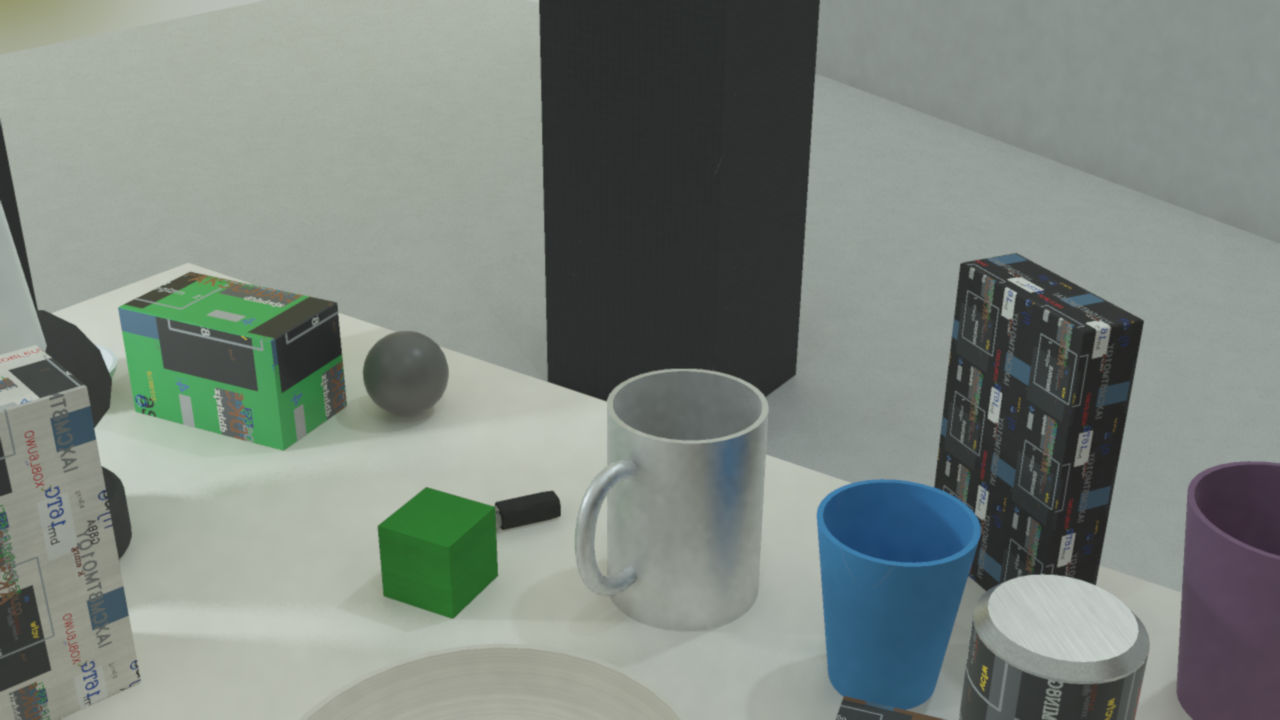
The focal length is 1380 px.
From the camera, how far is the mug seen at (679,499)?

Approx. 68.2 cm.

how far away is the box seen at (1035,417) from the camera in this shot

Approx. 68.4 cm.

Taking depth into account, what's the distance between the cube seen at (438,551) and the box seen at (1035,417)?

Approx. 30.8 cm.

Find the distance between the cube seen at (438,551) and the camera.

Approx. 70.9 cm.

How far away from the viewer does the spot at (969,342) sit?

Approx. 72.4 cm.

Let me know the depth of the spot at (927,573).

Approx. 61.5 cm.

does the spot at (698,231) sit further than 500 cm away from the lens

Nope.

